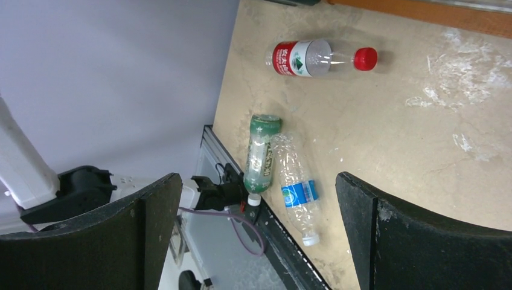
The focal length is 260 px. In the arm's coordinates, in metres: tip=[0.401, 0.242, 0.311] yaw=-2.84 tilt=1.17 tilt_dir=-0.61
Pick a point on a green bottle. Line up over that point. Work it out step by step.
Green bottle: pixel (265, 123)
Spot straight below the gripper: (457, 150)
Gap right in the image: about -0.327 m
Gap up in the image: about 0.038 m
Image right, in the arm's axes = (cos(yaw), sin(yaw)) = (cos(-2.84), sin(-2.84)) = (-0.955, -0.297)
Image up, in the arm's axes = (-sin(yaw), cos(yaw)) = (0.297, -0.955)
Move = gap right * image right + gap up * image up = -0.327 * (-0.955, -0.297) + 0.038 * (0.297, -0.955) = (0.324, 0.061) m
Target = tip + move = (0.401, 0.242) + (0.324, 0.061) = (0.725, 0.303) m
Distance to move = sqrt(0.324^2 + 0.061^2) = 0.330 m
Already lined up (within 0.02 m)? 0.330 >= 0.02, so no
